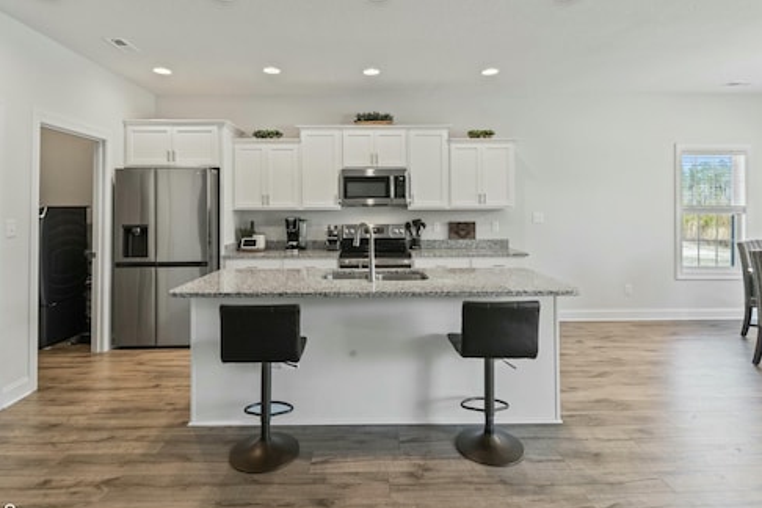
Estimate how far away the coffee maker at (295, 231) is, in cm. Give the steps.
Endpoints: (295, 216), (295, 249)
Physical size ≈ 37.6 cm
Size in pixels = 249 - 216 = 33 px
Focal length ≈ 430 px
Depth = focal length · physical size / size in pixels = 430 · 37.6 / 33 = 489.9 cm
